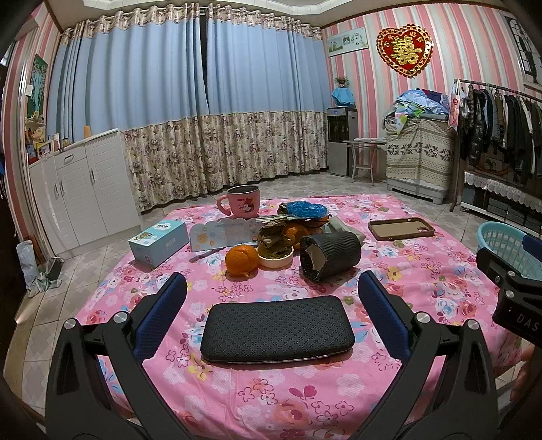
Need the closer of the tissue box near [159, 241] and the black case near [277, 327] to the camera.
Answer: black case
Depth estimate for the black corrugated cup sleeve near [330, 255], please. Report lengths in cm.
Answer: 25.1
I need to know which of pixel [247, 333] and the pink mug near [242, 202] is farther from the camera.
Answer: pink mug near [242, 202]
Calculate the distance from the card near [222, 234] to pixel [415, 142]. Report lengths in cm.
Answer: 220.4
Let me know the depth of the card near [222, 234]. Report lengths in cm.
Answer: 39.0
